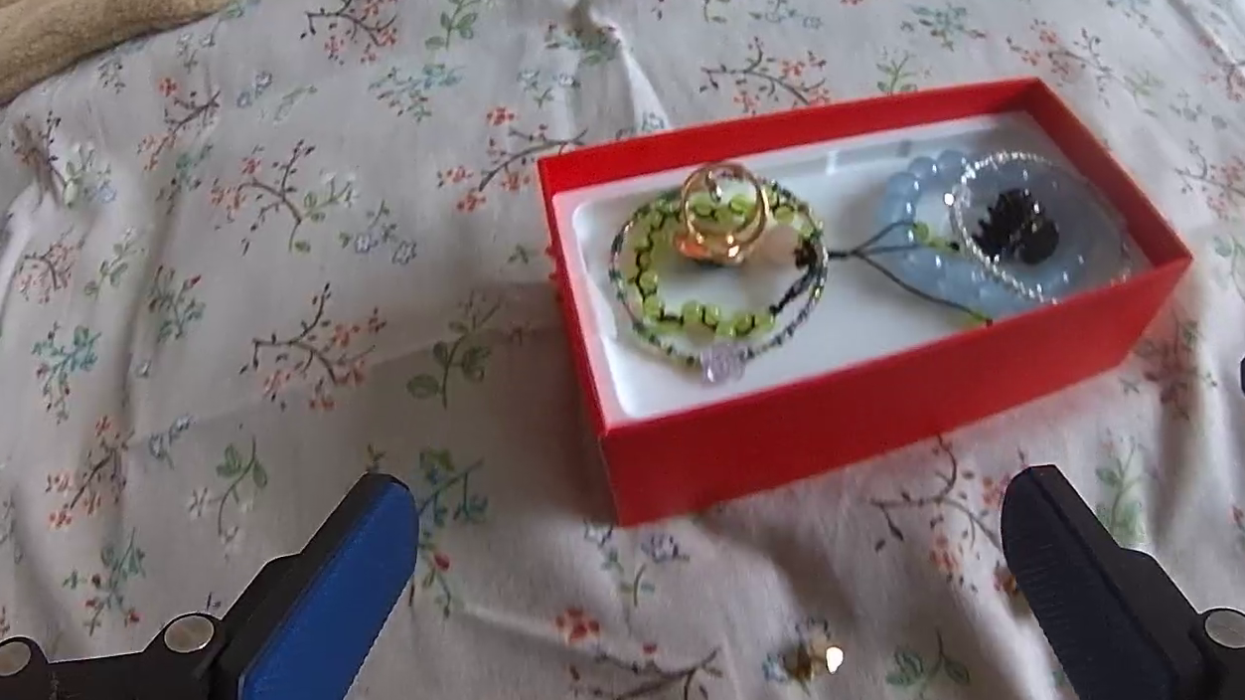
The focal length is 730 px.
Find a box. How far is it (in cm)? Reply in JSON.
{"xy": [875, 376], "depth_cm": 16.7}
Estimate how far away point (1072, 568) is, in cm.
7.6
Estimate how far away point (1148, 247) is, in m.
0.204
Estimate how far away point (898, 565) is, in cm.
18.5
